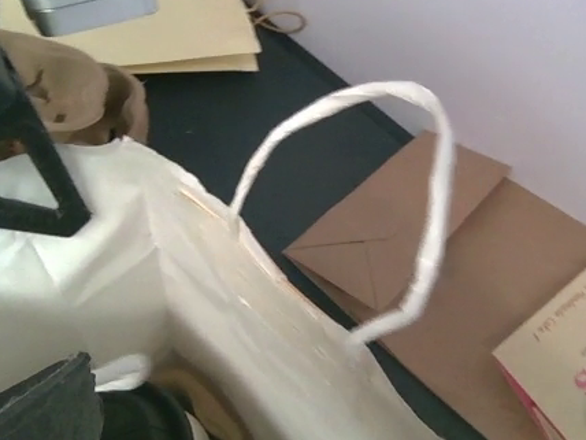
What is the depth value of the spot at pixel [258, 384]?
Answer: Around 0.289 m.
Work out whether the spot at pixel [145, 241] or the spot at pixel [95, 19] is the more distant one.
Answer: The spot at pixel [145, 241].
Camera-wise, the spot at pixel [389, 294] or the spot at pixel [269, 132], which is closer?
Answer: The spot at pixel [389, 294].
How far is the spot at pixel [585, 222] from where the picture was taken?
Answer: Around 0.555 m.
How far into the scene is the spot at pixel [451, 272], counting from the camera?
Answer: Around 0.529 m.
